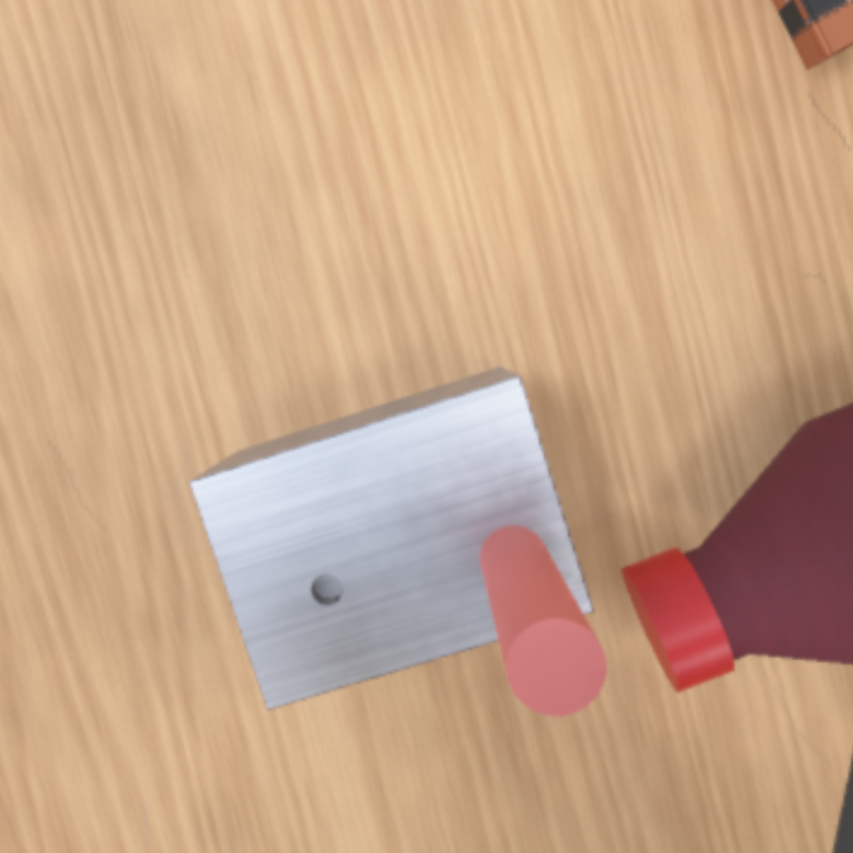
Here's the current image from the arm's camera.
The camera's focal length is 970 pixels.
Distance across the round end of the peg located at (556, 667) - 1.4 centimeters
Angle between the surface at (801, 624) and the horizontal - 31°
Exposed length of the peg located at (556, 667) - 6.6 centimeters
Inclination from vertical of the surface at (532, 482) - 90°
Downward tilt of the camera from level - 85°
